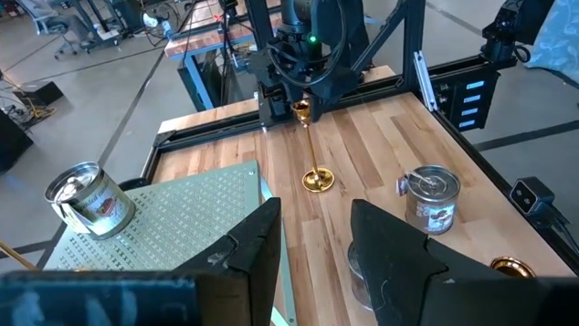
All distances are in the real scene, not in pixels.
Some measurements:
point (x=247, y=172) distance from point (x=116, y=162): 236.7 cm
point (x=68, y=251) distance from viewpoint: 42.8 cm
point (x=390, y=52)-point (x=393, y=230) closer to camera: point (x=393, y=230)
